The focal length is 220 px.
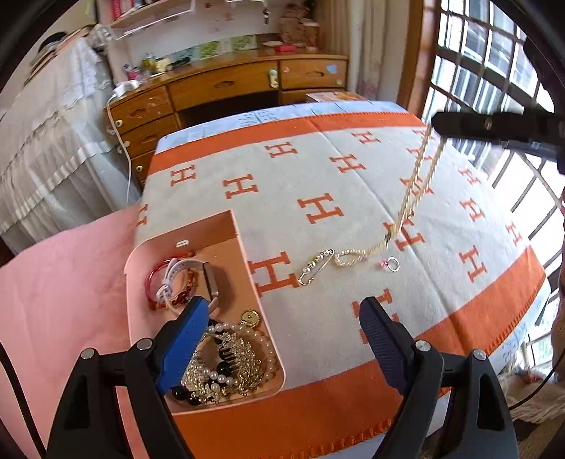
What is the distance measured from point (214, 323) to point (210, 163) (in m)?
0.269

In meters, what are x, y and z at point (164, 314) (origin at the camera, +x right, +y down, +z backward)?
(-0.127, 0.090, -0.202)

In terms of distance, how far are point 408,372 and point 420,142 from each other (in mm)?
482

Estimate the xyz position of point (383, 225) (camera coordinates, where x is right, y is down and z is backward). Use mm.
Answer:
(128, -6, -260)

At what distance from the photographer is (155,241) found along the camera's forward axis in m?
0.212

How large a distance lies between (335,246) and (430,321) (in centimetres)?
14.0

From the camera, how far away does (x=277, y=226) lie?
267 mm

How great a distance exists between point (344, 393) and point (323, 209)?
21.3 cm

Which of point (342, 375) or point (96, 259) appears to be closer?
point (342, 375)

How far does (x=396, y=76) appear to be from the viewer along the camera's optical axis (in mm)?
726

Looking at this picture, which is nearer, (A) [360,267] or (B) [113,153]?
(A) [360,267]

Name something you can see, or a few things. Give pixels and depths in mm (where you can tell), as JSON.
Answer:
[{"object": "wooden desk", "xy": [225, 83], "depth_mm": 798}, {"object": "pin brooch", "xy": [314, 268], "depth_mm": 232}, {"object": "orange-and-cream H-pattern blanket", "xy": [318, 170], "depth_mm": 327}, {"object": "white lace cover", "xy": [49, 141]}, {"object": "barred window", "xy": [498, 69]}, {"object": "pink stone", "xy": [392, 264], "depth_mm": 227}]

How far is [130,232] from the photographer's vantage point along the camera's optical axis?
44.3 cm

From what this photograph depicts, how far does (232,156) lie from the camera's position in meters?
0.363

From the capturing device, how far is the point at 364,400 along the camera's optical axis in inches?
5.75

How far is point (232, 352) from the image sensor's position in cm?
16.4

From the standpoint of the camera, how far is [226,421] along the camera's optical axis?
0.139 m

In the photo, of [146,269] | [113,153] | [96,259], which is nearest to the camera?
[146,269]
